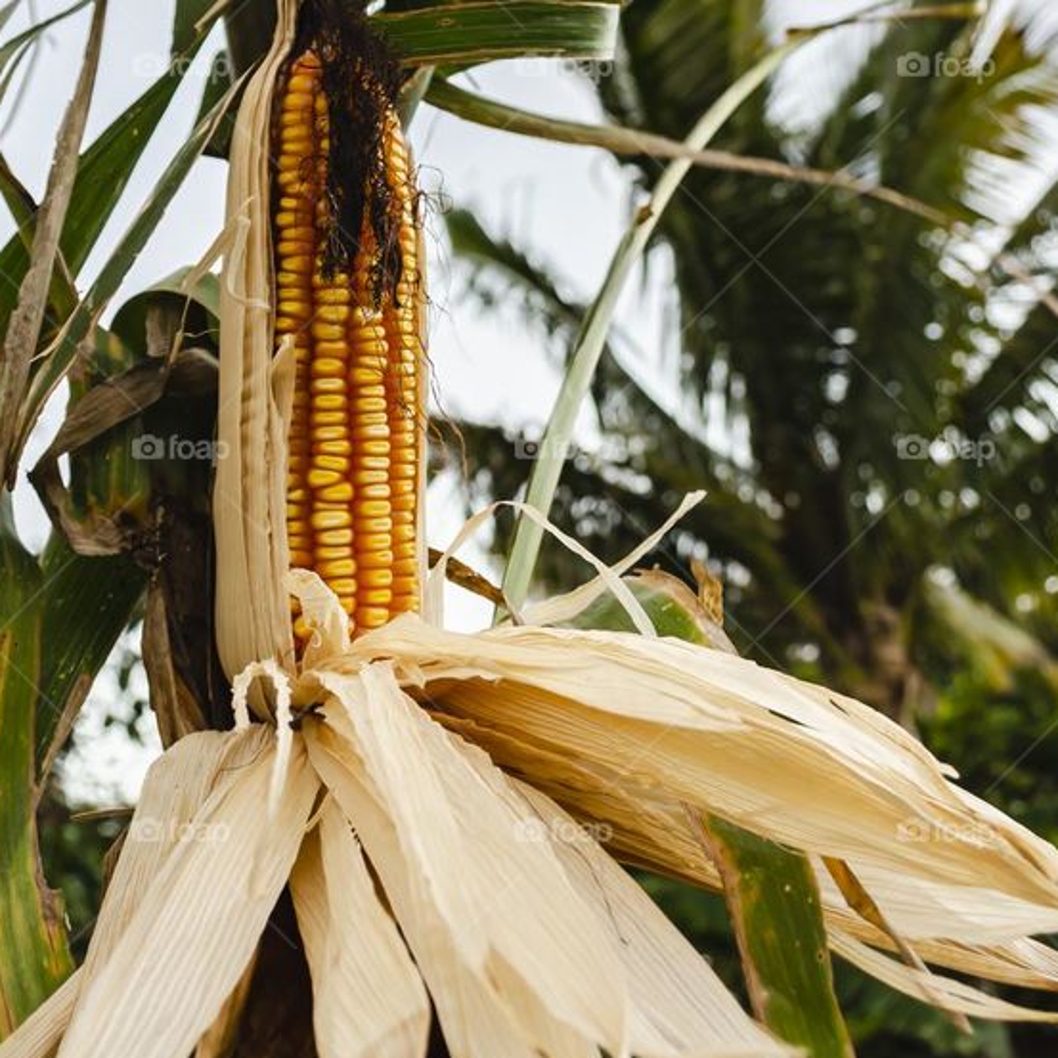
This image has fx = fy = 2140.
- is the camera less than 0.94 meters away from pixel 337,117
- Yes
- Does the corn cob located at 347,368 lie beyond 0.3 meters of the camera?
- Yes
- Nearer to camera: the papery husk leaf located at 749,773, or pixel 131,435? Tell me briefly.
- Going with the papery husk leaf located at 749,773.
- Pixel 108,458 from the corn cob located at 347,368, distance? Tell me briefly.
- I get 0.084 meters.
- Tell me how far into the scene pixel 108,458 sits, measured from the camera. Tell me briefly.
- Maybe 0.686 meters.
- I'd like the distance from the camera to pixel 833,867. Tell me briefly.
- 0.611 meters or so.
